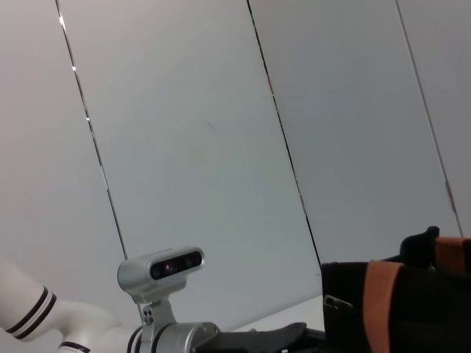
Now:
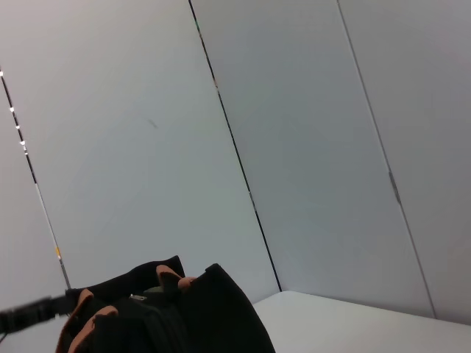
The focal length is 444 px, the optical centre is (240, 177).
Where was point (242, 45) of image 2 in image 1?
[300, 52]
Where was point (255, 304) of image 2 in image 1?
[302, 304]
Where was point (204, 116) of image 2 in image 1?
[259, 120]
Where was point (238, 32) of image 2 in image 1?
[297, 40]
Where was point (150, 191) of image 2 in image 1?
[206, 190]
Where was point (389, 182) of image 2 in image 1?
[445, 191]
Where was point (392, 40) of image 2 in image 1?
[454, 52]
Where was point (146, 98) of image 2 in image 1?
[206, 102]
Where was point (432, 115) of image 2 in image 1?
out of view
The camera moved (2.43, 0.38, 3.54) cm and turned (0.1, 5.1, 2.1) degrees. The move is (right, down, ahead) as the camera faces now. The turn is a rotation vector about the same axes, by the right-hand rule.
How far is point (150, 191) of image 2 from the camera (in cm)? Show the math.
In image 1: (206, 190)
Lens distortion: small
Corrected for the turn = (206, 190) rotated by (-0.1, -5.1, -2.1) degrees = (166, 193)
Disparity in x = 166 - 150 = 16 px
Pixels from centre = 166 - 240 = -74 px
Depth = (focal length × move right - pixels from centre × move ahead) / disparity = (444 × 2.43 - (-74) × 3.54) / 16 = (1078.92 - (-261.96)) / 16 = 1340.88 / 16 = 83.8 cm
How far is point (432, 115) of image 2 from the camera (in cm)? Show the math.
In image 1: out of view, so can't triangulate
Depth by eye ≈ 53.4 cm
